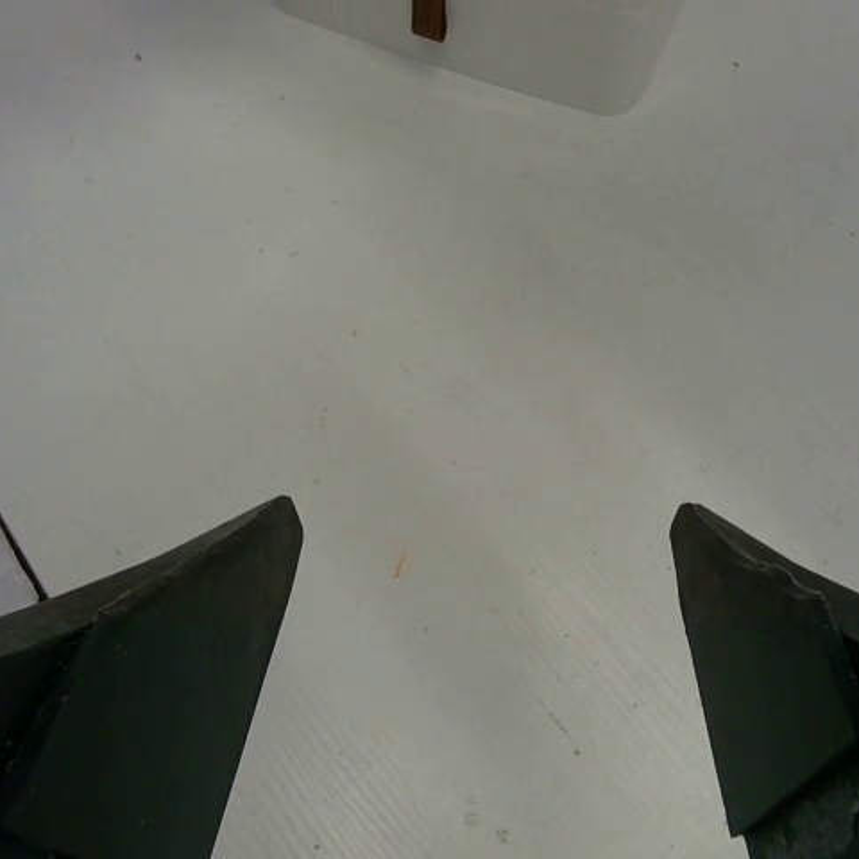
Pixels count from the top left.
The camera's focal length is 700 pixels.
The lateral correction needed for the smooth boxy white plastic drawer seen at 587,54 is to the right.
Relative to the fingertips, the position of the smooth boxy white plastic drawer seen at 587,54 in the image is higher.
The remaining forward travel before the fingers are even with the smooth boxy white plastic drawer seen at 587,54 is 37.2 cm.
